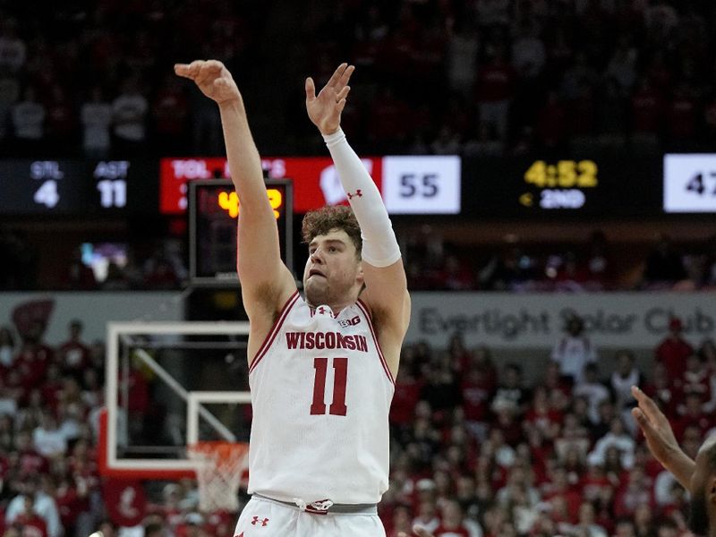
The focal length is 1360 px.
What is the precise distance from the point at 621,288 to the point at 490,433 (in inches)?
128

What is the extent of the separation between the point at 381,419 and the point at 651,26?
15.3 meters

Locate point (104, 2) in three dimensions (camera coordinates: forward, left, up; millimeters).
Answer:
(21031, 3936, 4130)

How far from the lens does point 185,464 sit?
40.4 feet

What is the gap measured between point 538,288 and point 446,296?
1334 millimetres

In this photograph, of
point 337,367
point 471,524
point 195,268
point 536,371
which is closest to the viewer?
point 337,367

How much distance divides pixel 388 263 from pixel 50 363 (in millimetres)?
13673

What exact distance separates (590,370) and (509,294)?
5.81 ft

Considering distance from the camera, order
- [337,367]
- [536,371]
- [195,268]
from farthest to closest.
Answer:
[536,371] > [195,268] > [337,367]

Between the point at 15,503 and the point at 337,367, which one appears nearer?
the point at 337,367

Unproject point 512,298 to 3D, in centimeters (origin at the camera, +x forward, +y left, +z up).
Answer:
(1803, -205, -40)

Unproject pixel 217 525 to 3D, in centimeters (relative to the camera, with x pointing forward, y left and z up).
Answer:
(1308, 135, -248)

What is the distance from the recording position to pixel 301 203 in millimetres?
15992

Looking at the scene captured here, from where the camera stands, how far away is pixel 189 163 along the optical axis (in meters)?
16.6

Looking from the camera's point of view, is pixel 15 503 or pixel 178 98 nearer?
pixel 15 503

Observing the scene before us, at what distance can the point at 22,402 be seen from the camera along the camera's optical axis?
17.5 meters

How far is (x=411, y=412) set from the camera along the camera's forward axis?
54.4ft

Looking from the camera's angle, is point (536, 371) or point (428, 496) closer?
point (428, 496)

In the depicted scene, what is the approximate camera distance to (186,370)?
12.4 meters

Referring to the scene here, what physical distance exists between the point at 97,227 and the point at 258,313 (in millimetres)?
17419

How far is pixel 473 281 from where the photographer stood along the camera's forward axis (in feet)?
61.9

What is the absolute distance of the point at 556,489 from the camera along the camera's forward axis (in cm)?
1411

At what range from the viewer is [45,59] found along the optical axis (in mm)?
19906
